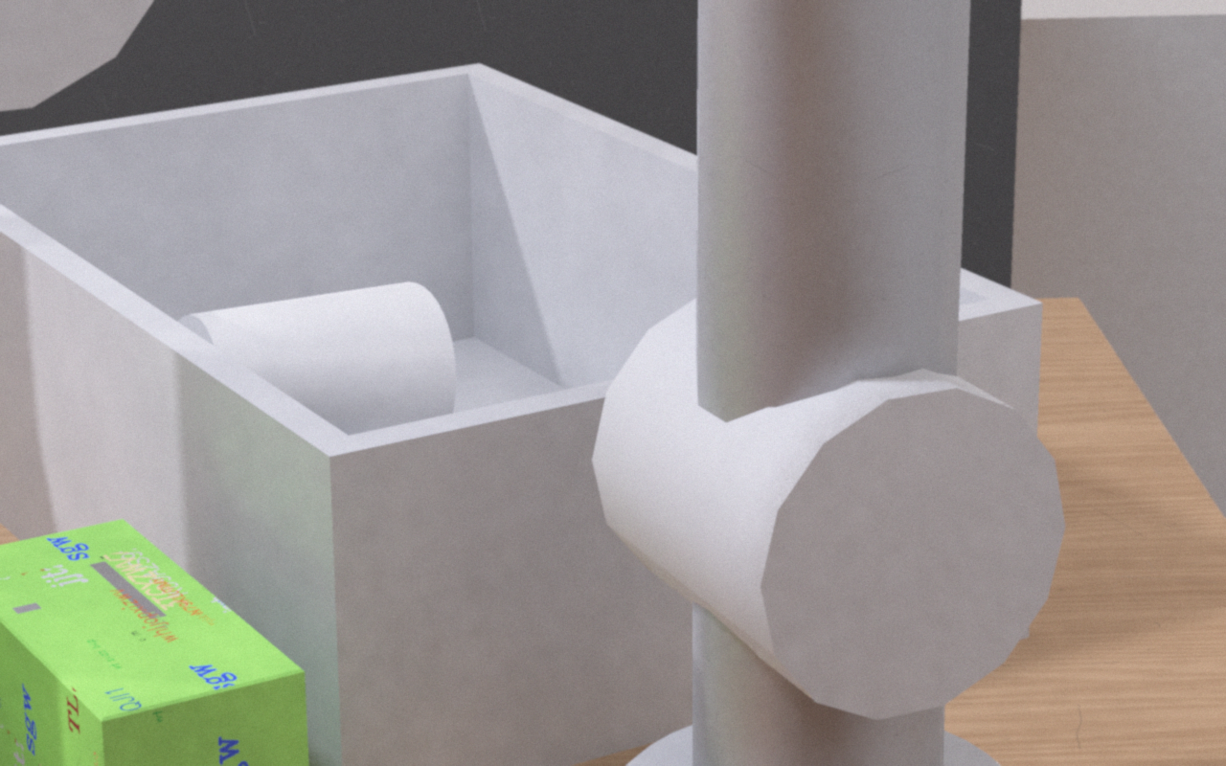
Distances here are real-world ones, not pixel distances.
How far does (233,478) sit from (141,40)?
2.073ft

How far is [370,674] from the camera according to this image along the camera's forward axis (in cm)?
94.1

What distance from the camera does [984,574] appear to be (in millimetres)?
835

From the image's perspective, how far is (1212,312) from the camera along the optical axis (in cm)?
415.6

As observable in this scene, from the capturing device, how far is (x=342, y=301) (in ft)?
3.625

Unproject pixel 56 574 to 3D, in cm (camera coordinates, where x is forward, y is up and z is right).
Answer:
(94.4, -5.7, -16.6)

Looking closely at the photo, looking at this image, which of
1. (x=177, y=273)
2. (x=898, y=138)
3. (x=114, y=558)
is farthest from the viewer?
(x=177, y=273)

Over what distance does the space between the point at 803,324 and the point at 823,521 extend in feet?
0.167

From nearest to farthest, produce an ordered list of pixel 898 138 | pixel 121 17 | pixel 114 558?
1. pixel 121 17
2. pixel 898 138
3. pixel 114 558

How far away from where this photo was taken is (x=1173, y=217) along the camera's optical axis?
4557mm

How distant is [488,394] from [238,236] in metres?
0.120

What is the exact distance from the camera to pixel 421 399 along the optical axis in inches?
43.34

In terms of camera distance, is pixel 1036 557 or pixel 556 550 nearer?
pixel 1036 557

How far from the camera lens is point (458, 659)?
3.138ft

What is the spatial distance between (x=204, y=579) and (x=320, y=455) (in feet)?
0.377

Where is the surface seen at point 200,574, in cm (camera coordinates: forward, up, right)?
(101.6, -6.2, -13.2)

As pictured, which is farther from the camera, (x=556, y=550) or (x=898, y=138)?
(x=556, y=550)

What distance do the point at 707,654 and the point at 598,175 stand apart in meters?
0.417

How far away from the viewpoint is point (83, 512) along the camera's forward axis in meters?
1.100

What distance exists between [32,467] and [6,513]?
0.042m

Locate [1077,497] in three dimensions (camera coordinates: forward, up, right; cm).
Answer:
(119.8, -4.3, 17.5)

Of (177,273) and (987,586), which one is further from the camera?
(177,273)

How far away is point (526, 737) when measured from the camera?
3.211 ft
